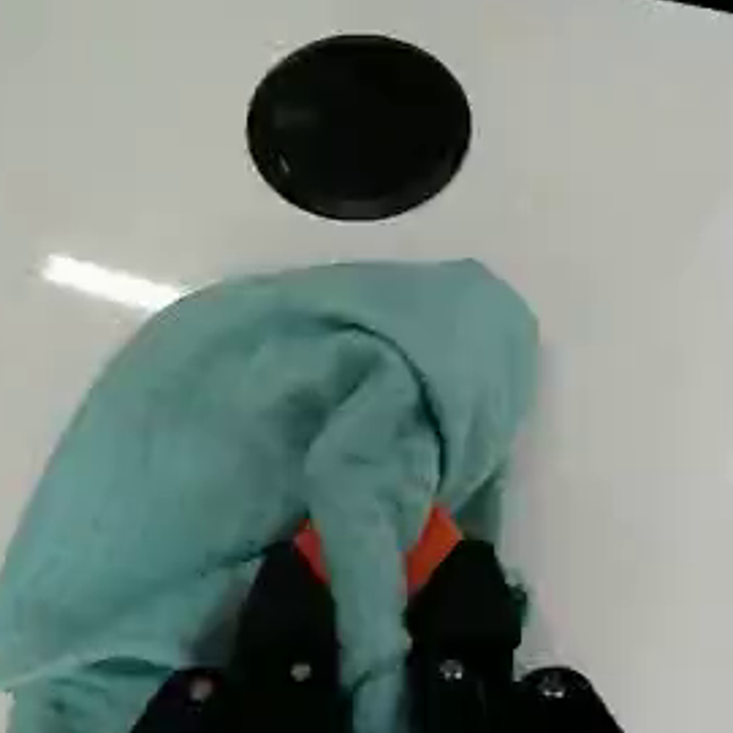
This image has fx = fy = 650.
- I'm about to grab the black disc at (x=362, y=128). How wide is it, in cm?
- 9 centimeters.
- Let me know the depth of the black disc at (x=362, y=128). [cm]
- 26 centimeters.
